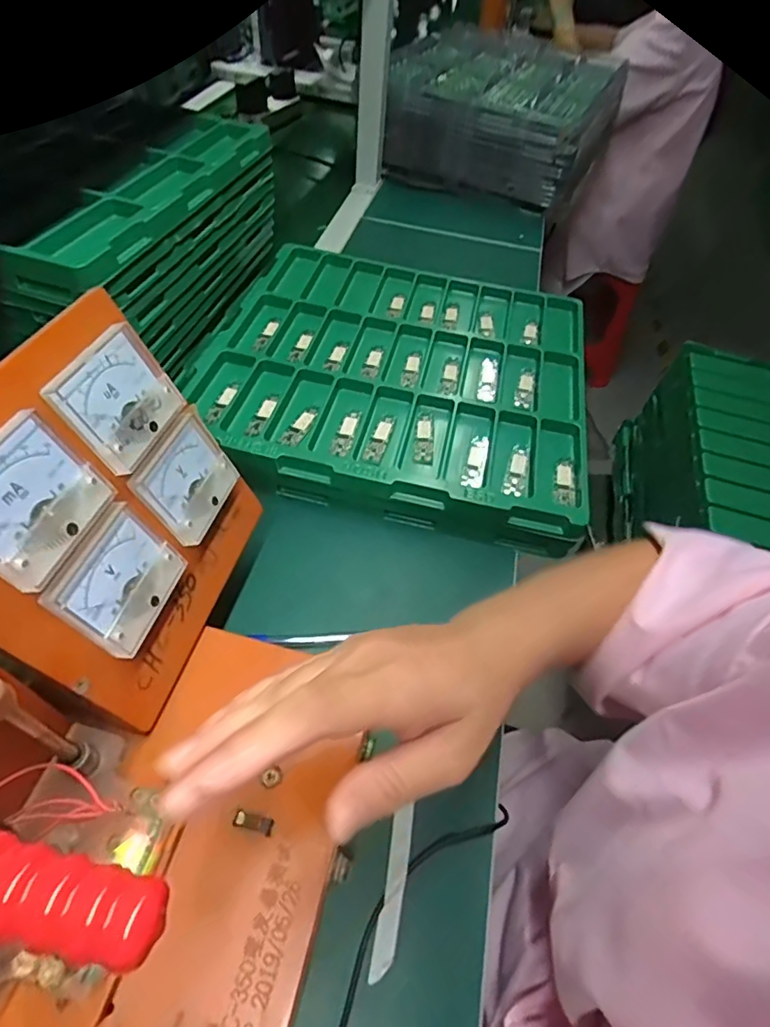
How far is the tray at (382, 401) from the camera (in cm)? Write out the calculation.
Edge pixels: (177, 380), (587, 473)
Actual size ~ 46.8 cm
Size in the image = sqrt((587 - 177)**2 + (473 - 380)**2) = 420 px
Focal length ~ 520 px
Distance = focal length * actual size / size in the image = 520 * 46.8 / 420 = 57.9 cm
